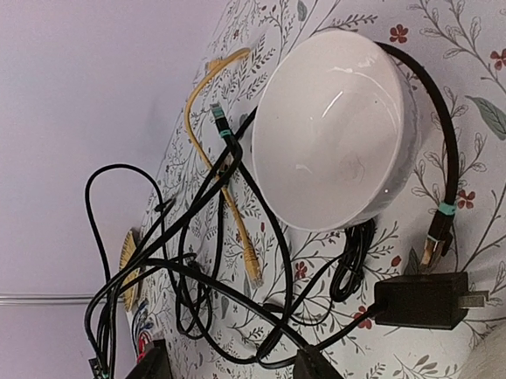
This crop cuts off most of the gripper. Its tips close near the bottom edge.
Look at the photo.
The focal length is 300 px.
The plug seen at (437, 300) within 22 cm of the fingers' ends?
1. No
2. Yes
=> 2. Yes
